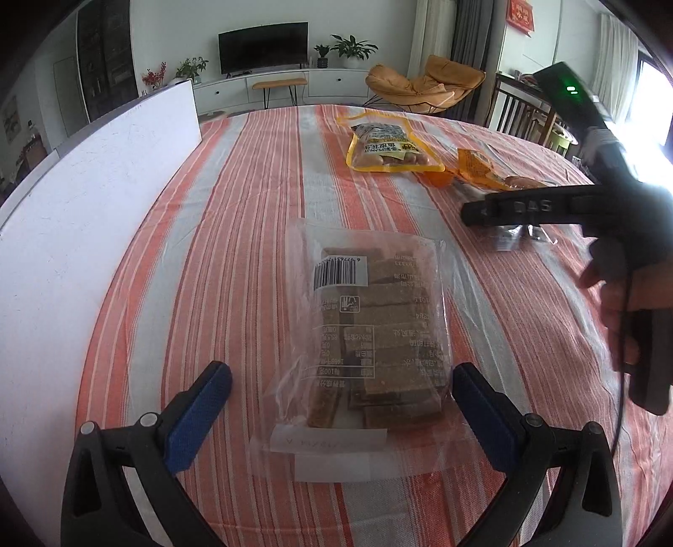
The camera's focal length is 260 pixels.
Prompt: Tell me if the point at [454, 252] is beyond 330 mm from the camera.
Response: No

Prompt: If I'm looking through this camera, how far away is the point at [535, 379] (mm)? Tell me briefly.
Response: The point at [535, 379] sits 106 mm from the camera.

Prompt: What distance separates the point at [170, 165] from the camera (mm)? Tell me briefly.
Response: The point at [170, 165] has a depth from the camera of 210 mm.

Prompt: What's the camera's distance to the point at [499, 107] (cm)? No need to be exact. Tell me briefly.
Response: The estimated depth of the point at [499, 107] from the camera is 144 cm.

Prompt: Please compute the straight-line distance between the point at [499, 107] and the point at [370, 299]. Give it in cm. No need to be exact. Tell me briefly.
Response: The straight-line distance between the point at [499, 107] and the point at [370, 299] is 240 cm.

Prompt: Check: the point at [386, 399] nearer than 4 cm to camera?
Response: No

